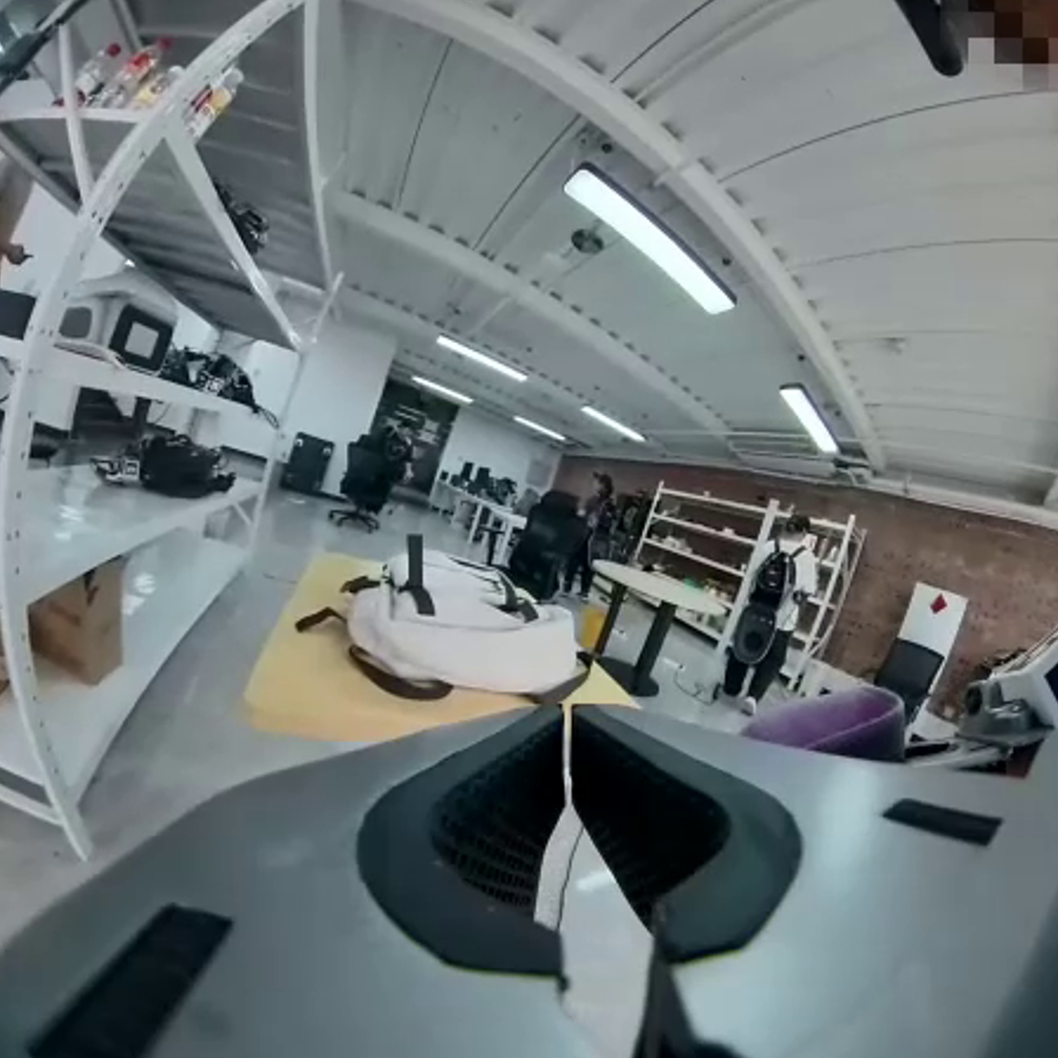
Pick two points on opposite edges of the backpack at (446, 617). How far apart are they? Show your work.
Physical span ≈ 36.1 cm
Edge pixels: (347, 616), (572, 620)
Span in the image = √((572 − 347)² + (620 − 616)²) = 225 px
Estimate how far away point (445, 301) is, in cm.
363.7
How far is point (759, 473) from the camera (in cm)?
464.8
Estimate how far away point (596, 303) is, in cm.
296.3
